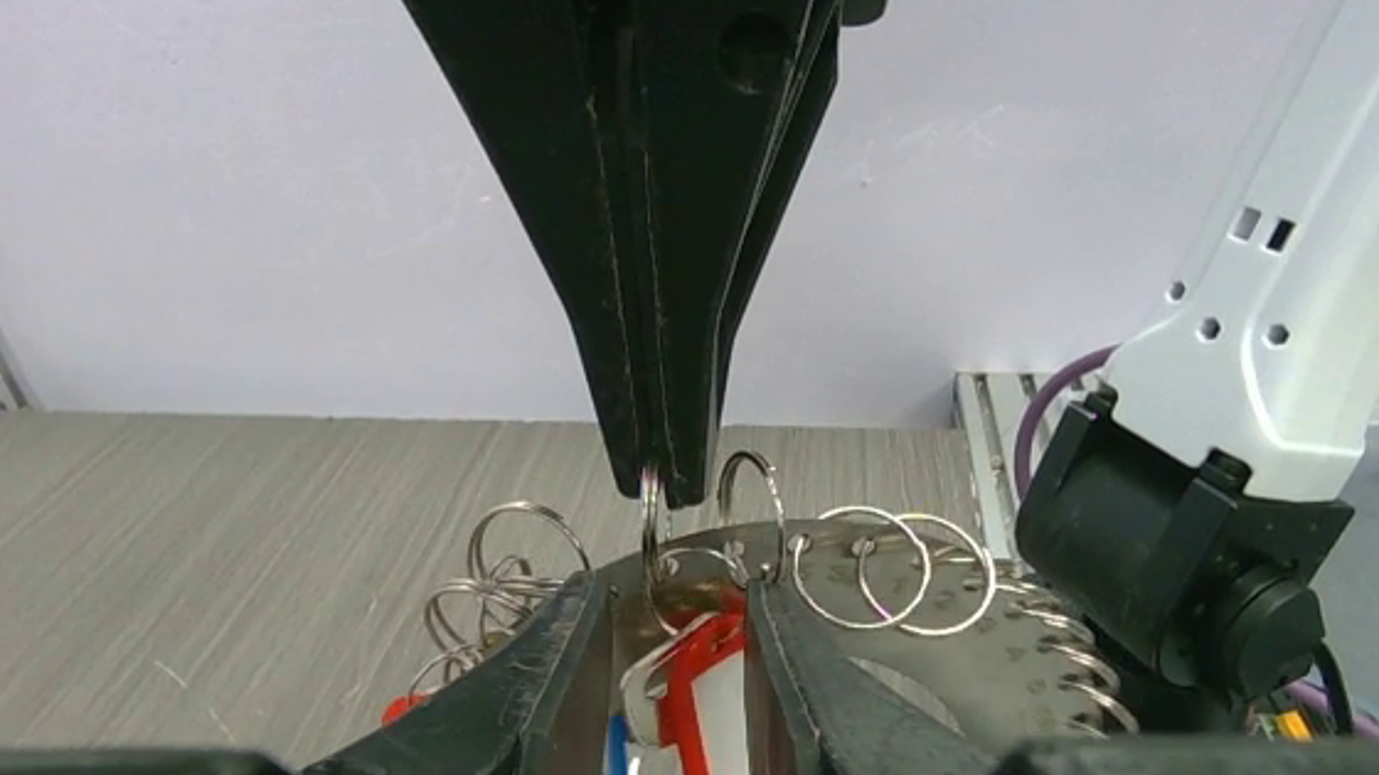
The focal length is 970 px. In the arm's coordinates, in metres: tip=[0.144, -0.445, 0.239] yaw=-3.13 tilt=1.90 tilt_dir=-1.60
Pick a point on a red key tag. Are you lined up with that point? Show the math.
Red key tag: pixel (700, 707)
Where the gripper would land if lowered vertically: (673, 593)
Offset right in the image ≈ 0.002 m
Offset up in the image ≈ 0.002 m
Image right, in the arm's axes = (cos(yaw), sin(yaw)) = (cos(-3.13), sin(-3.13)) = (-1.000, -0.012)
Image up, in the arm's axes = (-sin(yaw), cos(yaw)) = (0.012, -1.000)
Move = offset right · image right + offset up · image up = 0.002 · (-1.000, -0.012) + 0.002 · (0.012, -1.000) = (-0.002, -0.002) m
New position = tip + move = (0.144, -0.445) + (-0.002, -0.002) = (0.142, -0.447) m
Distance to move = √((-0.002)² + (-0.002)²) = 0.003 m
Lined up (within 0.02 m)? 0.003 < 0.02, so yes
